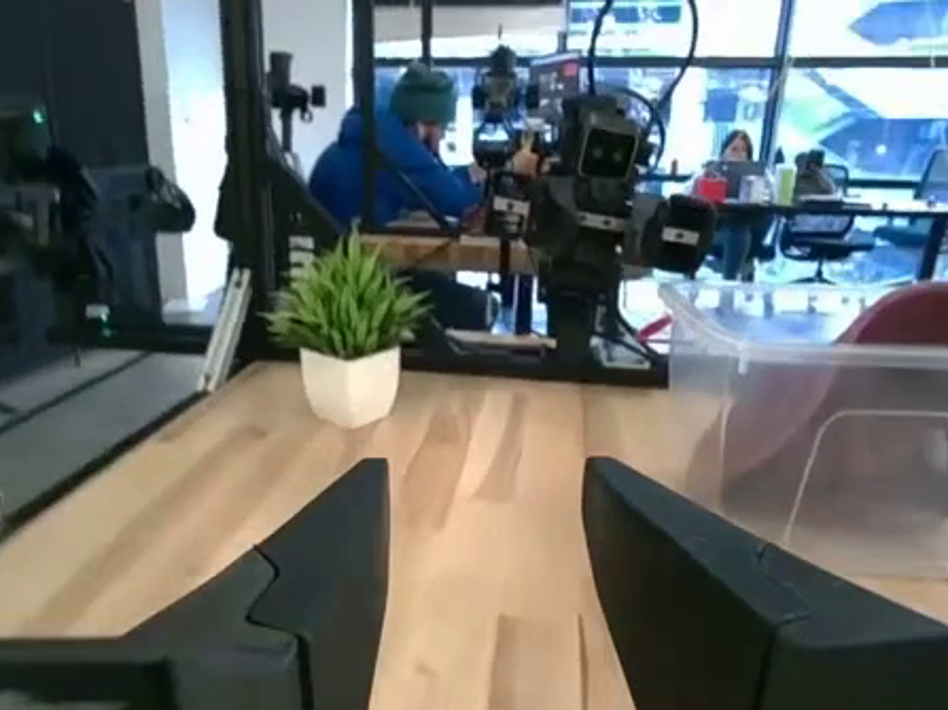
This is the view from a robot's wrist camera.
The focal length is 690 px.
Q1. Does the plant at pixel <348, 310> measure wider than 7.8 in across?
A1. Nope.

